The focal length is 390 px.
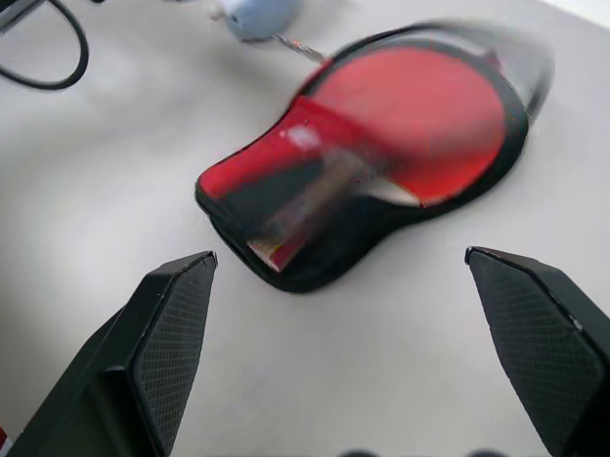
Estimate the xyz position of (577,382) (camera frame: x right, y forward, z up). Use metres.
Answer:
(0.045, 0.063, -0.026)

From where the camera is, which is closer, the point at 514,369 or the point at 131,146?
the point at 514,369

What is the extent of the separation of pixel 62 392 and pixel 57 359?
24.2 cm

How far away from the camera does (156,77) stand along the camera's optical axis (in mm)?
346

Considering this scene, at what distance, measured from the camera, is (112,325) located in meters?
0.066

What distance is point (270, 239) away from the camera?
0.838ft

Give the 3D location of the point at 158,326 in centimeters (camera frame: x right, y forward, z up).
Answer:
(-2.6, 6.7, -1.7)

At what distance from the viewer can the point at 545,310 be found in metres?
0.071

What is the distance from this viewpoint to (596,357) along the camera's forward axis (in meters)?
0.060

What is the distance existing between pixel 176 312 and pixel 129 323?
0.41 inches

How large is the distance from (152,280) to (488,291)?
0.078 metres

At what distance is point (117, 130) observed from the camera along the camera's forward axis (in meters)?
0.320

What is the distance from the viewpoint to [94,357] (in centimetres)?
6.0

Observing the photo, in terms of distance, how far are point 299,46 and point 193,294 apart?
34.3 centimetres

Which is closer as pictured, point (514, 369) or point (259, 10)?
point (514, 369)

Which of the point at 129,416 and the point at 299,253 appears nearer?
the point at 129,416

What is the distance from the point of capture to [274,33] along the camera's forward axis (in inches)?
14.53

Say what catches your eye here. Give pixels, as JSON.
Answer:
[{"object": "table tennis paddle", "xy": [422, 103]}]
